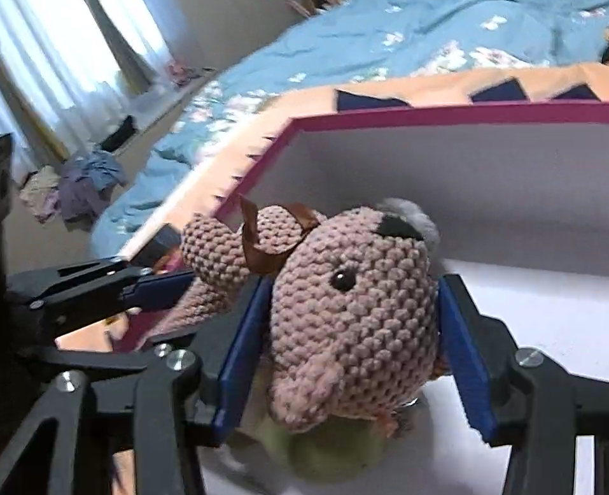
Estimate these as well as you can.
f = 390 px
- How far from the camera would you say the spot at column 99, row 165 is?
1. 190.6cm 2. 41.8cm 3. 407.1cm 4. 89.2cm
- 1
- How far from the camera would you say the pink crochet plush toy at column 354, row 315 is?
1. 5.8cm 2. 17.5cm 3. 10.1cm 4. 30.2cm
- 3
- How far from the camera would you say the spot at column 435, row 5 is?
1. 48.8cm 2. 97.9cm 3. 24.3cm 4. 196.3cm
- 2
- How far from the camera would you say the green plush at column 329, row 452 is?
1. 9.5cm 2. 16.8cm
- 2
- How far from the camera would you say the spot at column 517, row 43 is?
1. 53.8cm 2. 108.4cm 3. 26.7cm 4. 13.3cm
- 1
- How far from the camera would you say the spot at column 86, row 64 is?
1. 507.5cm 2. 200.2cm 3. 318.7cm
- 2
